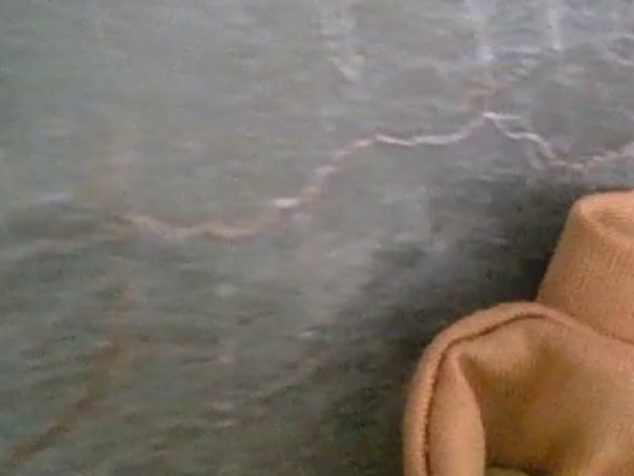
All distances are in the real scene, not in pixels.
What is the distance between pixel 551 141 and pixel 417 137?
1.8cm

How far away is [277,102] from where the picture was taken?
0.077 m

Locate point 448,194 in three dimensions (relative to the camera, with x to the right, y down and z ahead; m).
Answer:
(0.014, -0.005, 0.088)

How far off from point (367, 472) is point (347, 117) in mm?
37

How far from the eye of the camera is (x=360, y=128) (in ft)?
0.268

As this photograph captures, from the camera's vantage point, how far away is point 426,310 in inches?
3.53

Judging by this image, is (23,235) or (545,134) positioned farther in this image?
(545,134)

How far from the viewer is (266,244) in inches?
3.15

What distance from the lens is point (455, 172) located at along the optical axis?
0.087 meters

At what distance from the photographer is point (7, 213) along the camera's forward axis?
7.0 cm

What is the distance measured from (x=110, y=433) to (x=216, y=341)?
0.012 metres

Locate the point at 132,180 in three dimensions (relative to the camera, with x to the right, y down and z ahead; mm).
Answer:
(-15, -5, 73)

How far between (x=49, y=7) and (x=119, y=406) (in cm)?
3.3

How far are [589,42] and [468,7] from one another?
1.7 cm

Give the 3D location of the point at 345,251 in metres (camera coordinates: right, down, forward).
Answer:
(0.003, 0.001, 0.084)

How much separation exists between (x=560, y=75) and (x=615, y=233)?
19 millimetres

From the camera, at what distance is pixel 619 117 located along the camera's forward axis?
96 millimetres

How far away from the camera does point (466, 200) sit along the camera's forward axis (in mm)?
89

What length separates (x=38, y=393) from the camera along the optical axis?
0.243 ft
